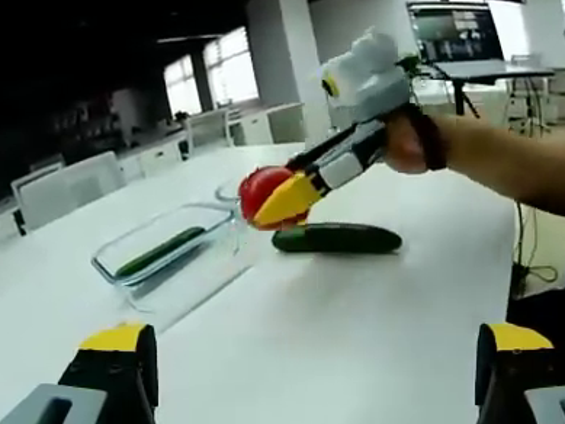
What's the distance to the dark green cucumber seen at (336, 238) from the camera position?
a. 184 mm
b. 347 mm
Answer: b
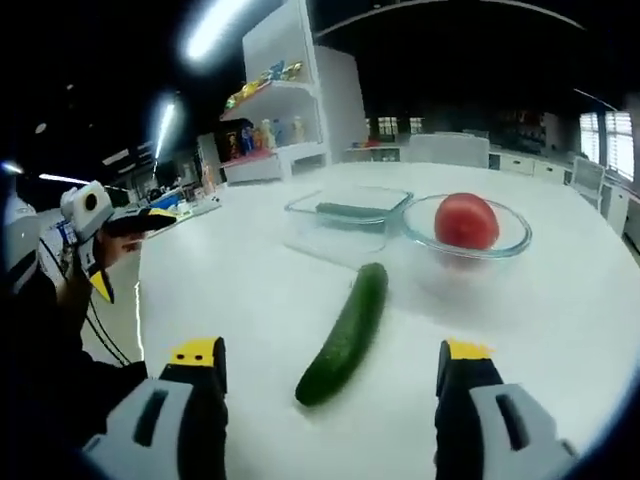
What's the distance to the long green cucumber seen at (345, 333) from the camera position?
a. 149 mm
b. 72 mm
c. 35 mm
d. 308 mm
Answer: a
